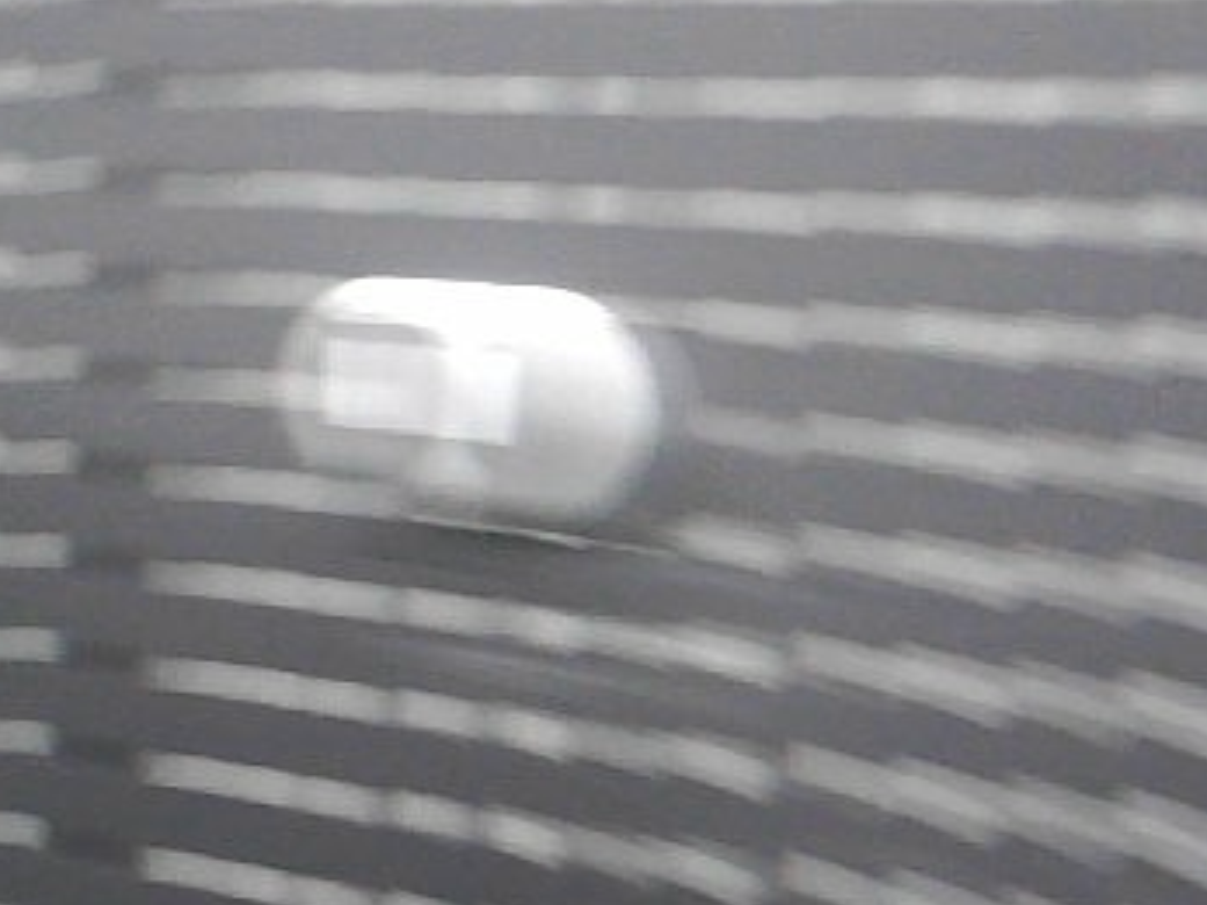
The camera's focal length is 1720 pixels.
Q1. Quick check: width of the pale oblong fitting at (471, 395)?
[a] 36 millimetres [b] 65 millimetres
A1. [a] 36 millimetres

